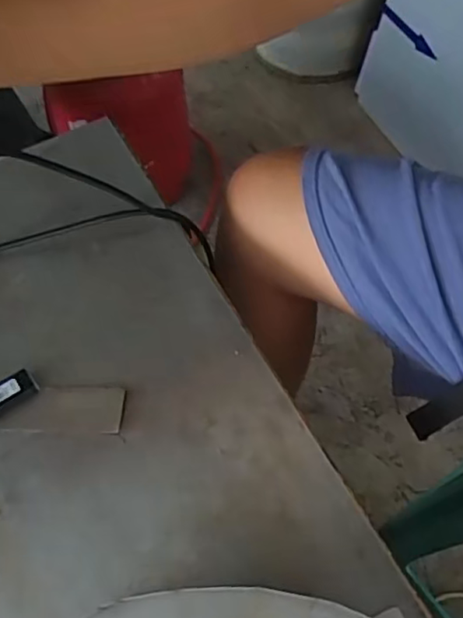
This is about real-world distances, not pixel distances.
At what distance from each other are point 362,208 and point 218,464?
0.816ft

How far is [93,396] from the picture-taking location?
46.7 cm

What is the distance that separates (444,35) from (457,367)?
112.7cm

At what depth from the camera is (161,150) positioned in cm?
138.5

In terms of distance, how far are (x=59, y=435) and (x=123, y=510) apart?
7.8 centimetres

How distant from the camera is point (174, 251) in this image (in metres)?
0.53

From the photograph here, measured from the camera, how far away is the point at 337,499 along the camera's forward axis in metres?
0.42

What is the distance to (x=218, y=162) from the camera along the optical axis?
1497mm

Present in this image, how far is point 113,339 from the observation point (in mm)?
492

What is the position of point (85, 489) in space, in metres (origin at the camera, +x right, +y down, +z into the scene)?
(-0.105, 0.130, 0.427)

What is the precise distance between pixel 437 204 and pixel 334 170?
92mm

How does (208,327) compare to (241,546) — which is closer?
(241,546)

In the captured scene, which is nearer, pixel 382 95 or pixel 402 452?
pixel 402 452

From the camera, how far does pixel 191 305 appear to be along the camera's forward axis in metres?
0.51

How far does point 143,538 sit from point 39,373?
155mm

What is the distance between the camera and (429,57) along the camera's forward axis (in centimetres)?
139.9

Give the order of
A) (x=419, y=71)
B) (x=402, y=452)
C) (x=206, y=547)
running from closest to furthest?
(x=206, y=547)
(x=402, y=452)
(x=419, y=71)

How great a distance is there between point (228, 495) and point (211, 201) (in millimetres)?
1199

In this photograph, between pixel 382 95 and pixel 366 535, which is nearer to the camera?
pixel 366 535

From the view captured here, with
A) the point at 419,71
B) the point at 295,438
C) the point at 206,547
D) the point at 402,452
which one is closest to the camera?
the point at 206,547

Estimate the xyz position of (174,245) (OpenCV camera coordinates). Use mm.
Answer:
(-50, -56, 529)

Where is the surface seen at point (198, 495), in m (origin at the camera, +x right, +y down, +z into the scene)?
(-0.024, 0.134, 0.427)

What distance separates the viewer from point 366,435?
1.23m
